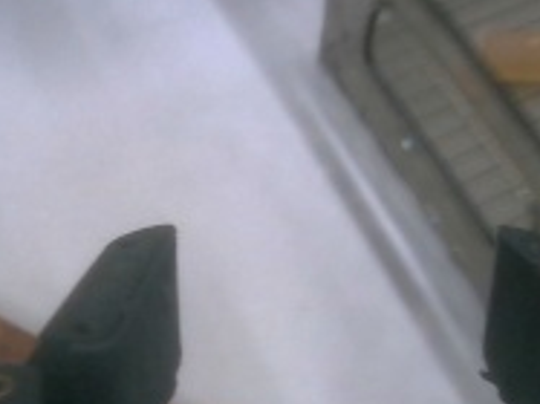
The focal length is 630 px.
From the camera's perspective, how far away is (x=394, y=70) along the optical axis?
0.678 ft

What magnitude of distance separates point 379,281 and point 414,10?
0.293 ft

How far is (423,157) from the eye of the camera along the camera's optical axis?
206 mm

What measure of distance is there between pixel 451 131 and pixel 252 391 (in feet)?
0.336

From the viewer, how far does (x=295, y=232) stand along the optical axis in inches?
8.73

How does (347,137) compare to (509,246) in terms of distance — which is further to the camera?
(347,137)

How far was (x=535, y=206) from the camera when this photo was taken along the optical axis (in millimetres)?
159

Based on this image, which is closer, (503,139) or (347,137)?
(503,139)

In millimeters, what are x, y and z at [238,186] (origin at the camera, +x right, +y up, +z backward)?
(-11, 6, -230)

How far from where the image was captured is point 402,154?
21.9 centimetres

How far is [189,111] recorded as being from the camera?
244mm

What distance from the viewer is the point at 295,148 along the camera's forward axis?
237 mm

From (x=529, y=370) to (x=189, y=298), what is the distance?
140mm

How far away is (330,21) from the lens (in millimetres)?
232

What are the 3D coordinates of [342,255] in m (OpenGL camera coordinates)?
(0.025, -0.019, -0.218)

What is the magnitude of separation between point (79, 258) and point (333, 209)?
0.091 metres

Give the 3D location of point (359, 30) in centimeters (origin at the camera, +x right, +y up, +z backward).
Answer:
(3.0, 5.7, -21.2)

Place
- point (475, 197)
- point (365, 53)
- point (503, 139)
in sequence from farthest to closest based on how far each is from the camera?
point (365, 53), point (475, 197), point (503, 139)

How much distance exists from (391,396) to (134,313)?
0.468 feet

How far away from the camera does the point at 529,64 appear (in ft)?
0.796

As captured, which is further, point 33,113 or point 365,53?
point 33,113

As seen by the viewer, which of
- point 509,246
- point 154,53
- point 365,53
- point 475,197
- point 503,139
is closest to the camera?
point 509,246
